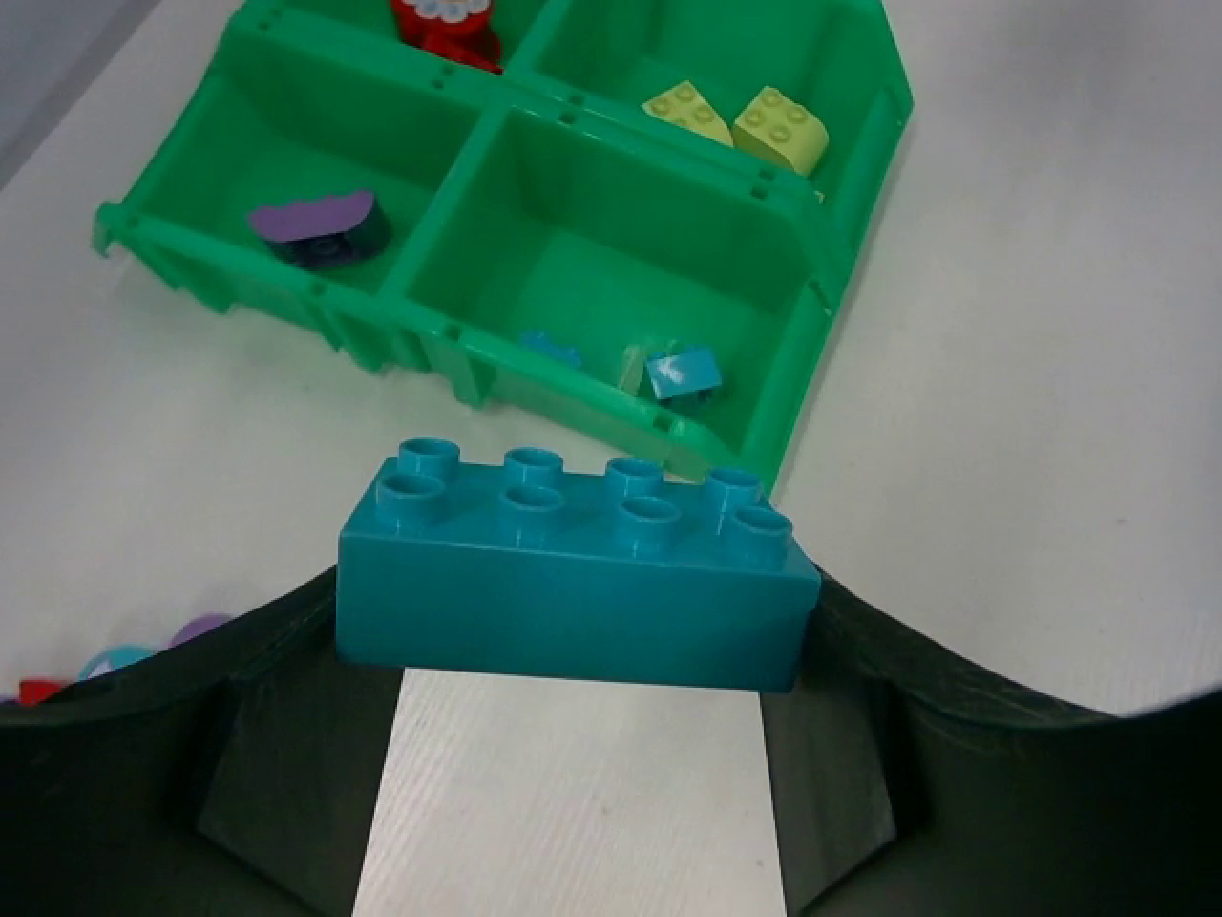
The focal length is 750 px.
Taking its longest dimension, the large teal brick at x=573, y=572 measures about 6.4cm.
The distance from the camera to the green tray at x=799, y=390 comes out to 33.9cm.
